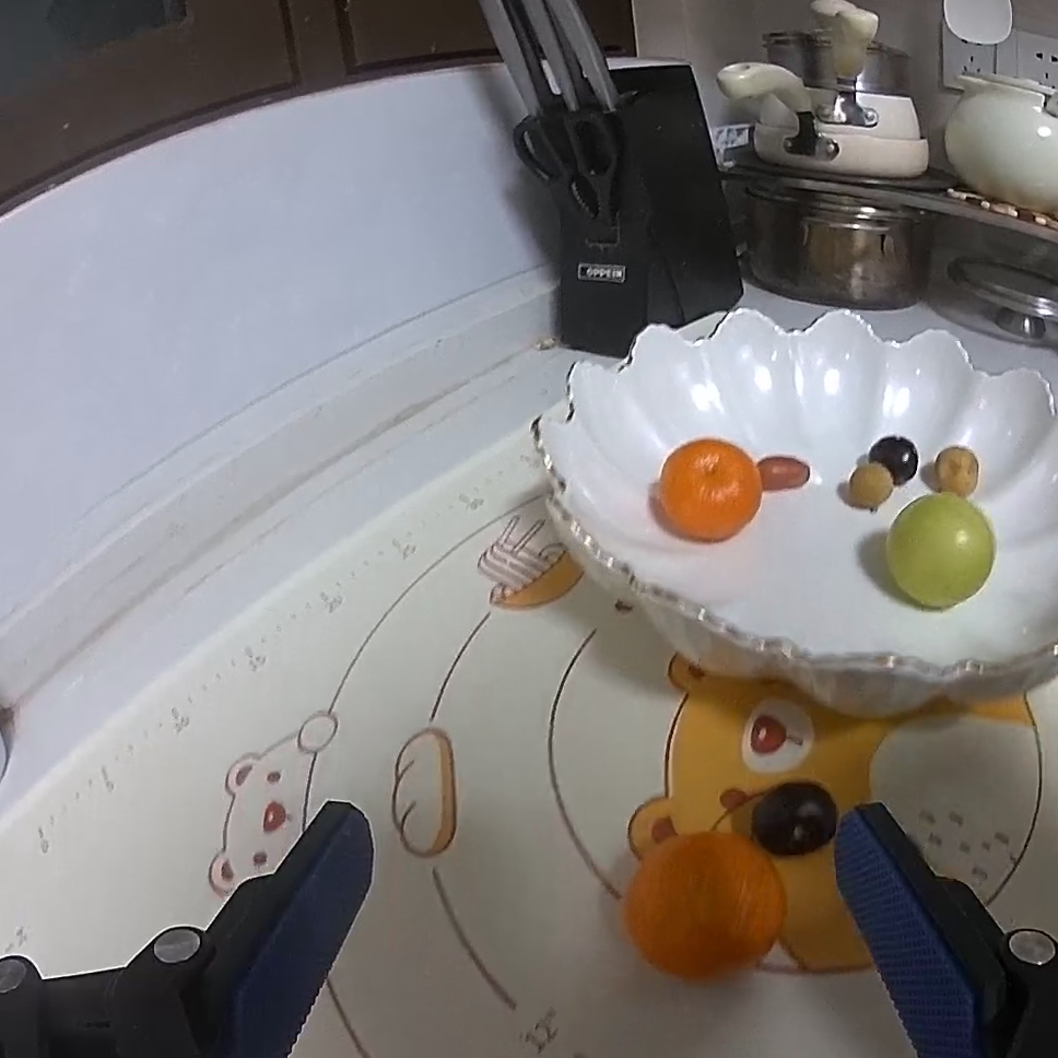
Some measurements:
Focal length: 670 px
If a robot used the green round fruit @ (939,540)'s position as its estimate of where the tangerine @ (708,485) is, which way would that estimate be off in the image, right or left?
right
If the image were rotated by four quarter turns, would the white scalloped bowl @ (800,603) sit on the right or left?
right
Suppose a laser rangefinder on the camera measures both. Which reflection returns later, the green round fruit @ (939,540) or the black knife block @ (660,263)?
the black knife block
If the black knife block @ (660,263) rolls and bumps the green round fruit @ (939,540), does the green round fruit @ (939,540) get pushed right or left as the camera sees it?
right
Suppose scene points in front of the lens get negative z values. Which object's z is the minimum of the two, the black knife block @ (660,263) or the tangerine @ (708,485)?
the black knife block
